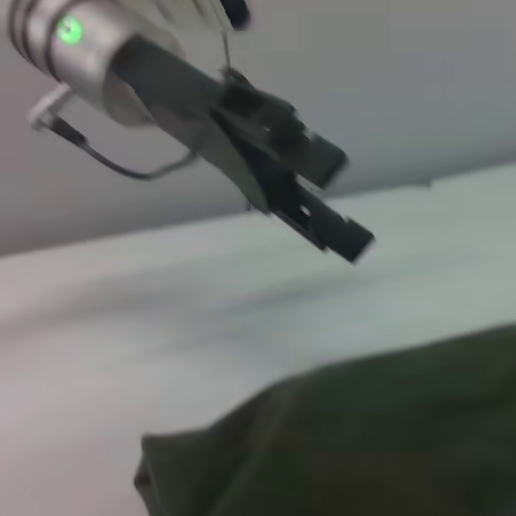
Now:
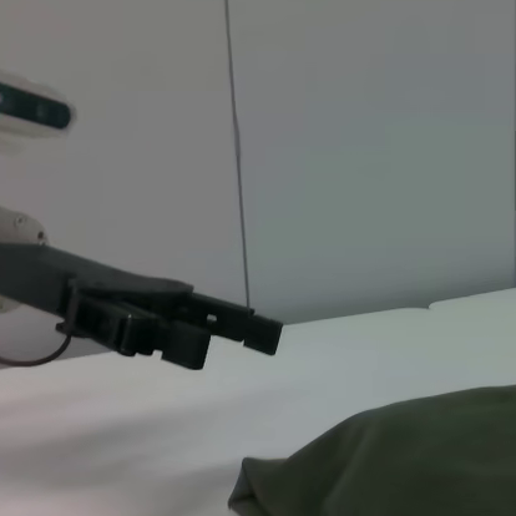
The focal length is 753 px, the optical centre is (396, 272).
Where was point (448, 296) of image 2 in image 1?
[450, 171]
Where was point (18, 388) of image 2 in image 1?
[14, 275]
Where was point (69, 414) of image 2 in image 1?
[59, 302]
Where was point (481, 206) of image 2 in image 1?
[485, 75]
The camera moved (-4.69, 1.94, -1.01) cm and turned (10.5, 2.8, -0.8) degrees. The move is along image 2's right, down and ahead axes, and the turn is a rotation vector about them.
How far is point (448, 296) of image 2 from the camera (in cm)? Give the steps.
Same point in image 1: (450, 171)
Lens distortion: small
Without the rotation = (450, 171) rotated by (-10.5, -2.8, 0.8) degrees = (413, 310)
Parallax in x = 413 - 448 = -35 px
Pixels from centre = 413 - 396 = 17 px
Depth = (focal length · move right - pixels from centre · move ahead) / parallax = (753 · (-4.69) - 17 · (-1.01)) / (-35) = (-3531.57 - (-17.17)) / (-35) = -3514.4 / (-35) = 100.4 cm
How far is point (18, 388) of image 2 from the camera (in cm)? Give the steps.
Same point in image 1: (14, 275)
Lens distortion: small
Without the rotation = (14, 275) rotated by (-10.5, -2.8, 0.8) degrees = (-42, 411)
Parallax in x = -42 - 18 = -60 px
Pixels from centre = -42 - 396 = -438 px
Depth = (focal length · move right - pixels from centre · move ahead) / parallax = (753 · (-4.69) - (-438) · (-1.01)) / (-60) = (-3531.57 - 442.38) / (-60) = -3973.95 / (-60) = 66.2 cm
